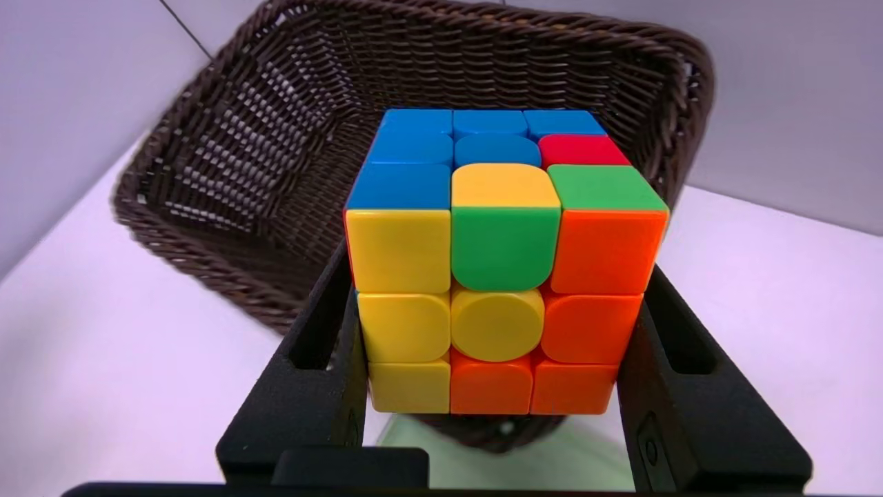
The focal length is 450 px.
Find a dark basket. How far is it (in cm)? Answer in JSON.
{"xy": [237, 177], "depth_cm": 32.5}
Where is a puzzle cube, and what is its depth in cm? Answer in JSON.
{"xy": [504, 199], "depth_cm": 8.3}
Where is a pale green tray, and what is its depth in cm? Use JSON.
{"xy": [574, 461], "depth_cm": 22.5}
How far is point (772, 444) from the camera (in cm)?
6.7
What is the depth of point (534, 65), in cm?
24.2
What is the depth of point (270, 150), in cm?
34.0
